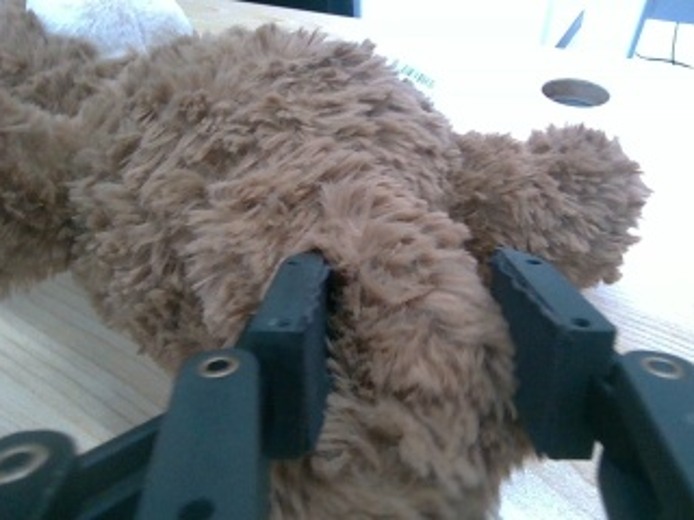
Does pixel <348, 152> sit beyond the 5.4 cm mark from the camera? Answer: Yes
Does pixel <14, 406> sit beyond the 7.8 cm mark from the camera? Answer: Yes
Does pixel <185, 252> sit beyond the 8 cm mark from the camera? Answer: Yes
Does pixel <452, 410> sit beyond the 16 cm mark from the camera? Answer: No
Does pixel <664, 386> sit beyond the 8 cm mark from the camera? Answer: No
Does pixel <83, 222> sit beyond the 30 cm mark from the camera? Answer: No
